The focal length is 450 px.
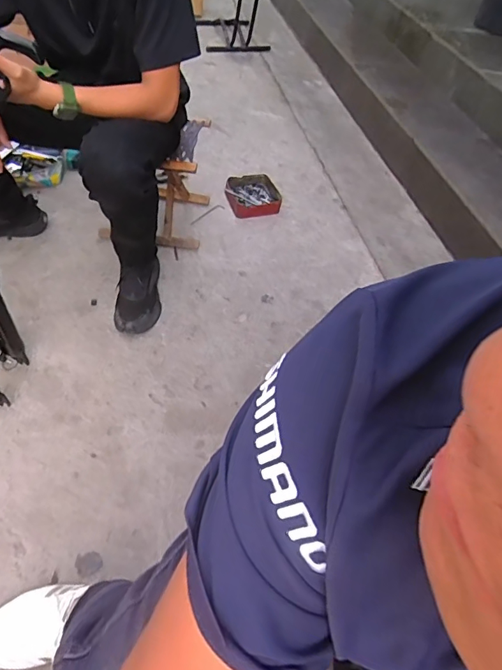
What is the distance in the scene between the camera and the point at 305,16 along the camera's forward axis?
2.14m

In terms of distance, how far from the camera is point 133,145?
759 mm

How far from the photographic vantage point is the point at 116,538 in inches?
34.02

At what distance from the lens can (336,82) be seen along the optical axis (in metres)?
1.91

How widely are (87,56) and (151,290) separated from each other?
56.0cm

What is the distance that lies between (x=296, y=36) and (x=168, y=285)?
1770mm

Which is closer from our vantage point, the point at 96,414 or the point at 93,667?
the point at 93,667

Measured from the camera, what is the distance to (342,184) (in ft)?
5.11

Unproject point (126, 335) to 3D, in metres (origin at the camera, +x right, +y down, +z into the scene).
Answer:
(-0.317, -0.002, 1.112)

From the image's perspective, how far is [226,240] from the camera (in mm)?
1358

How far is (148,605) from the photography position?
400mm

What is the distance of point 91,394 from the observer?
39.67 inches

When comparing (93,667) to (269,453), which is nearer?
(269,453)

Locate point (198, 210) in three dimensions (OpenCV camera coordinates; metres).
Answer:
(-0.173, -0.405, 1.401)

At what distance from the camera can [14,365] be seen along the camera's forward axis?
1005 mm

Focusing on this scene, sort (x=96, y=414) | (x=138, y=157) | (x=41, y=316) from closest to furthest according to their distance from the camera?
(x=138, y=157) → (x=96, y=414) → (x=41, y=316)

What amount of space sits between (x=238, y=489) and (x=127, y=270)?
3.063ft

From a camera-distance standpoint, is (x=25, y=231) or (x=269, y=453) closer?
(x=269, y=453)

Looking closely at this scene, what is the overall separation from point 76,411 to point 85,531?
240 millimetres

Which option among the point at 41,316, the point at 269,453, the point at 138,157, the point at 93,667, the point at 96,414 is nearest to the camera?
the point at 269,453

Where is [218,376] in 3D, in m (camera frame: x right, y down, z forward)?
(-0.082, 0.094, 1.087)

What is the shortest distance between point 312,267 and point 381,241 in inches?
9.87

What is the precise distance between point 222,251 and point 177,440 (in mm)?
598
